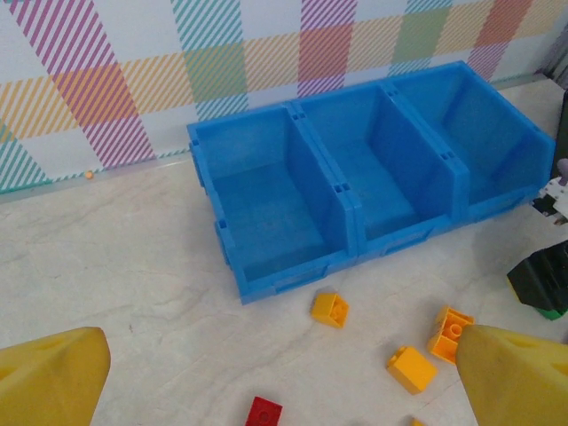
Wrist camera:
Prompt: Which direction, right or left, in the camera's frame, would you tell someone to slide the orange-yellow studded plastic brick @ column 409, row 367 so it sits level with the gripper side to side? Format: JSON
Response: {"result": "left"}

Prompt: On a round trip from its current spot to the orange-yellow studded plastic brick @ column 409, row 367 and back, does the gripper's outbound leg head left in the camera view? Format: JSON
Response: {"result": "no"}

